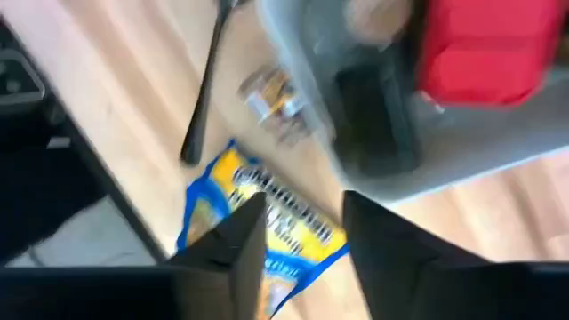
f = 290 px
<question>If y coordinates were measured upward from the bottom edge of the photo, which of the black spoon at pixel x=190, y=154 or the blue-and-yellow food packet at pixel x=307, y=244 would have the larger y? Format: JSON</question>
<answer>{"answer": "the black spoon"}</answer>
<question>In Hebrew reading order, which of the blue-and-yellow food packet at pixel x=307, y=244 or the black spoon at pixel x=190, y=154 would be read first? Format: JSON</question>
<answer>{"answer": "the blue-and-yellow food packet"}</answer>
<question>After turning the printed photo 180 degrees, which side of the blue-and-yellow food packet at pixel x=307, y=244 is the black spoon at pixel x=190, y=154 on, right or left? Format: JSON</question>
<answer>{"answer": "right"}</answer>
